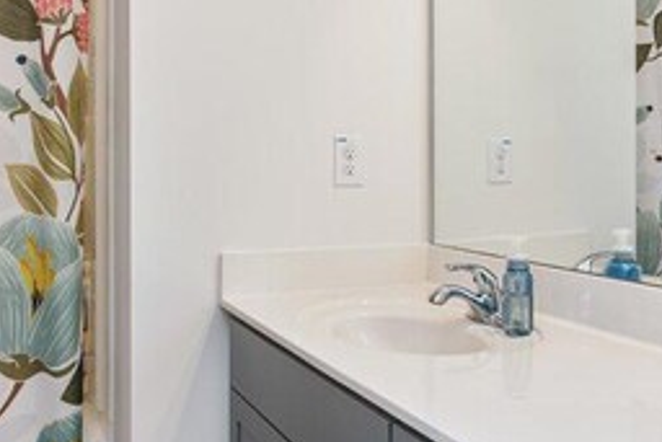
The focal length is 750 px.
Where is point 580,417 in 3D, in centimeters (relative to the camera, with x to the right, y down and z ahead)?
(32, 25, 96)

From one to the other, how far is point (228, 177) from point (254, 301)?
29 centimetres

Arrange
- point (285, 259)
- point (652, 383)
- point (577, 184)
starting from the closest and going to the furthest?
point (652, 383) → point (577, 184) → point (285, 259)

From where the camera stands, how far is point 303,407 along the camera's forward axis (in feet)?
4.45

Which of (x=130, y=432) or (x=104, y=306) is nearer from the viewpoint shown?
(x=130, y=432)

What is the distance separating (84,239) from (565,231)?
1137 mm

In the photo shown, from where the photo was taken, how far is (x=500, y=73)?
5.82ft

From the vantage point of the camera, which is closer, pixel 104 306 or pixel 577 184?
pixel 577 184

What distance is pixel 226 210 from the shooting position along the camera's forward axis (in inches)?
70.1

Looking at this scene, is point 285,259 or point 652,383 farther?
point 285,259

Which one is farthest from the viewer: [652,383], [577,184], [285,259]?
[285,259]

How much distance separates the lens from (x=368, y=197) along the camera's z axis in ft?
6.33

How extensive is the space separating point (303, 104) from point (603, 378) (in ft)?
3.28

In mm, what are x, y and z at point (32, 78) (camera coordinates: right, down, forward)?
(-672, -327, 1748)

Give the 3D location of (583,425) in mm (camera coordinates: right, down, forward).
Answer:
(314, 251, 927)

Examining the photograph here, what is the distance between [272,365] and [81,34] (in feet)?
2.99

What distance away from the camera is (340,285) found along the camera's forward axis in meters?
1.89

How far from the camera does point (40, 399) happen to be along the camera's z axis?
5.87ft

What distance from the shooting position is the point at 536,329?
4.89ft

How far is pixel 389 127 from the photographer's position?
6.36 feet

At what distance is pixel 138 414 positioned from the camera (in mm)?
1744

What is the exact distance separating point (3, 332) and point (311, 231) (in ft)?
2.36

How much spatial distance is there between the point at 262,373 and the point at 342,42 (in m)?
0.83
